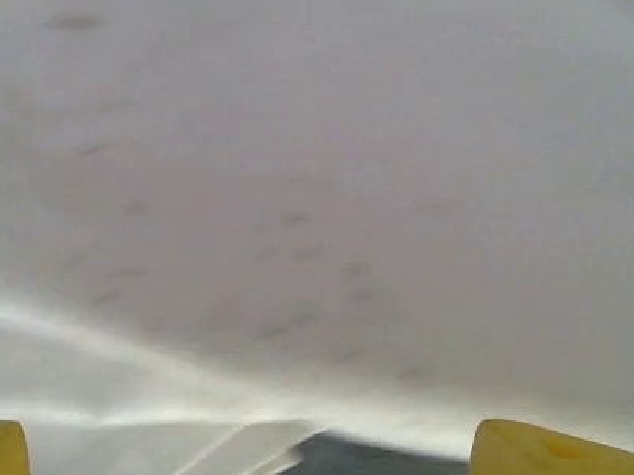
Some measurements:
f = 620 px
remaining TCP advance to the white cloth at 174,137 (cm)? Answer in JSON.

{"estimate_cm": 10.1}

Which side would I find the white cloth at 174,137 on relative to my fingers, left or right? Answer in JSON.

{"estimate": "left"}

